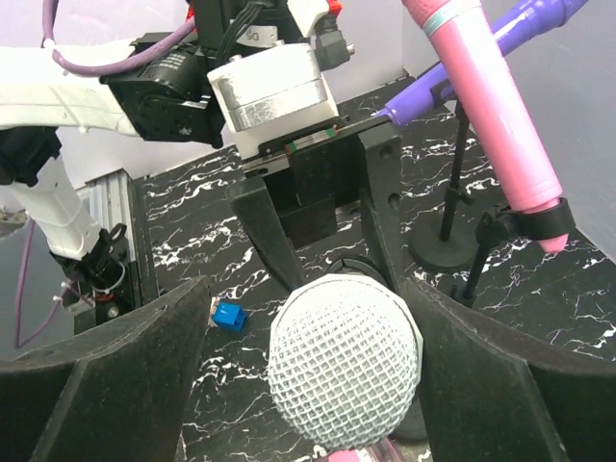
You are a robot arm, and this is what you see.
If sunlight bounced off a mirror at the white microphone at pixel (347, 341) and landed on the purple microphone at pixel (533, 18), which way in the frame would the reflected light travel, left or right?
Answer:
right
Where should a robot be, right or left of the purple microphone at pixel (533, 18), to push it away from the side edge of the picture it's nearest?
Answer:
right
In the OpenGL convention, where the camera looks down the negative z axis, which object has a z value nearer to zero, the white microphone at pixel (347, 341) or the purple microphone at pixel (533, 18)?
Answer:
the white microphone
